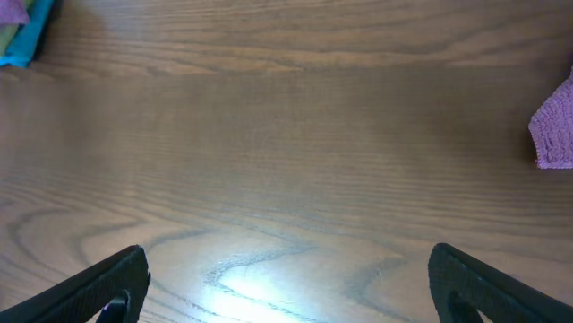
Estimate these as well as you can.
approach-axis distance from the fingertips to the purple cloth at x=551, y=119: 6.1 in
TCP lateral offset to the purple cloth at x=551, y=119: right 8.4 in
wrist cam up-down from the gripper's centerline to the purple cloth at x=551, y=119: up 0.2 in
